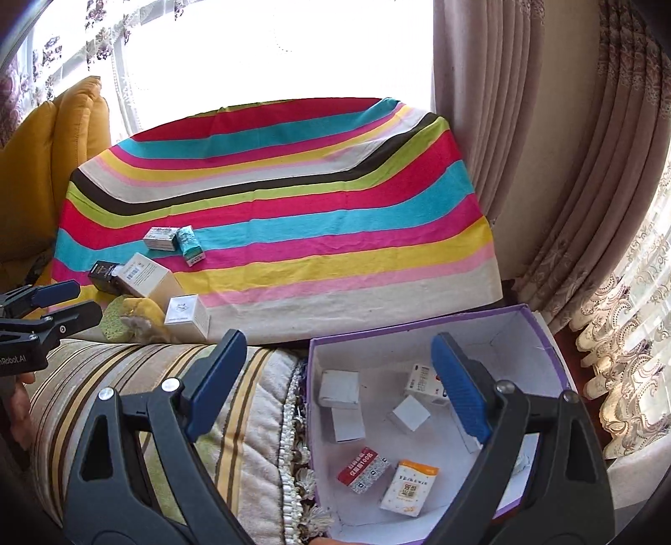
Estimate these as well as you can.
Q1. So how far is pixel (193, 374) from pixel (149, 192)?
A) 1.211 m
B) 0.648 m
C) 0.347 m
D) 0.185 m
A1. B

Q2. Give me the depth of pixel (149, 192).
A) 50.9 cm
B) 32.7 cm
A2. A

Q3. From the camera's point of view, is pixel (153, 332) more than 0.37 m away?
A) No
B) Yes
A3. A

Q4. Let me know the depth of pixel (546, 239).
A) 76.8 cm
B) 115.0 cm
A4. A

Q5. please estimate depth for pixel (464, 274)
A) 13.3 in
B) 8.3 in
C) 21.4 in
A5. A

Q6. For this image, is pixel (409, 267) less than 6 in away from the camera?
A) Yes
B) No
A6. B

